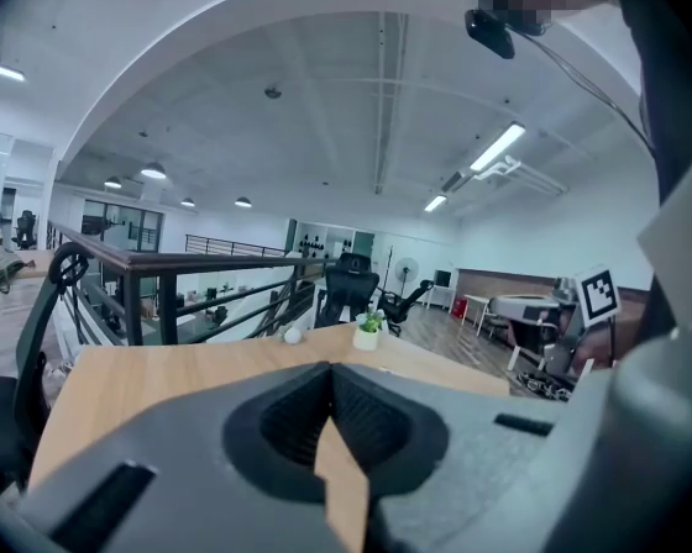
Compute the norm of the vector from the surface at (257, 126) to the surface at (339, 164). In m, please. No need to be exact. About 2.1 m.
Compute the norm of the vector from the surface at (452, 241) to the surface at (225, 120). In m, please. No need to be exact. About 6.3 m.
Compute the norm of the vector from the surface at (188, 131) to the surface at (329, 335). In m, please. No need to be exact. About 4.9 m.
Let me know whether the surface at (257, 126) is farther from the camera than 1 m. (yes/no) Yes.
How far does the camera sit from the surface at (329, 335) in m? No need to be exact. About 0.8 m.
